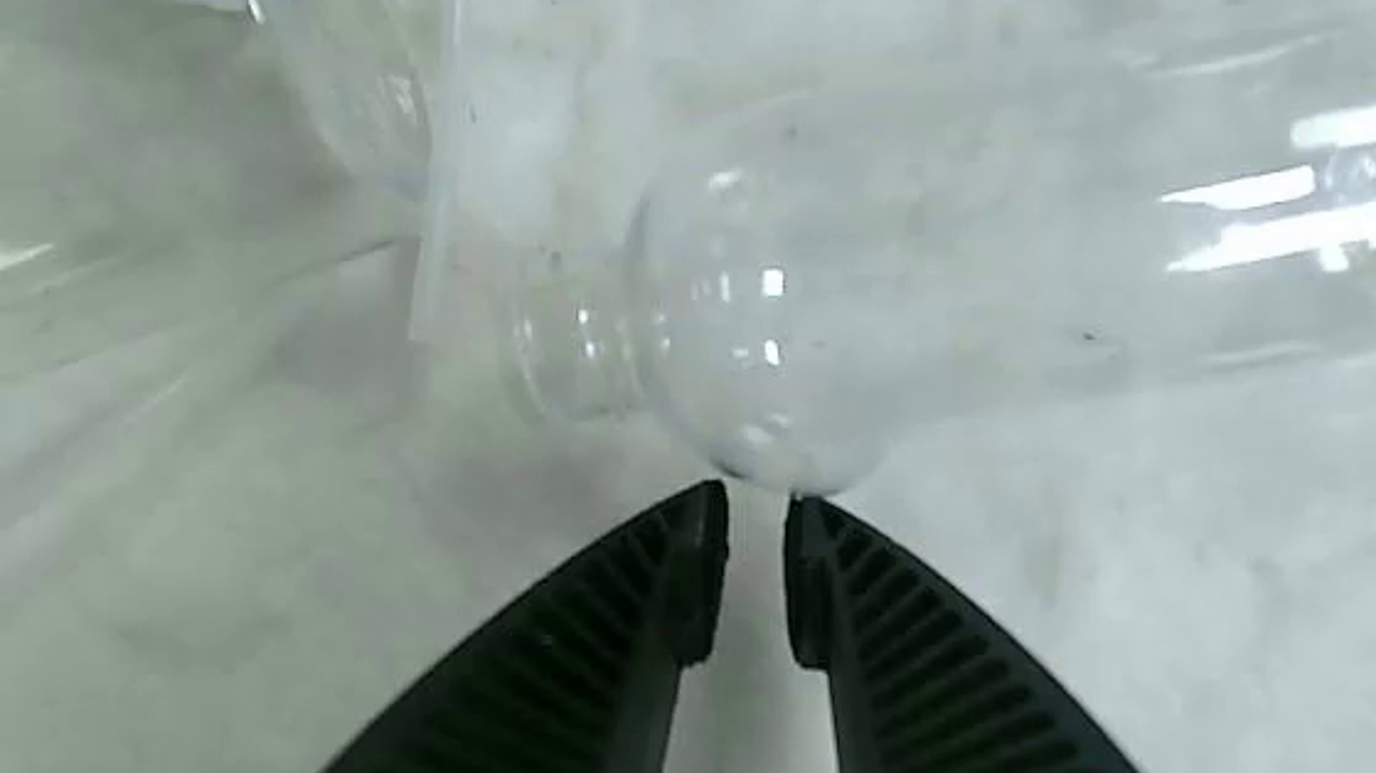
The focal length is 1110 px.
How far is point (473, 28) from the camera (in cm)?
17.8
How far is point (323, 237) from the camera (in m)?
0.174
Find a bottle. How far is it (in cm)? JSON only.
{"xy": [855, 264], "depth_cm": 17.4}
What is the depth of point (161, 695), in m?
0.165
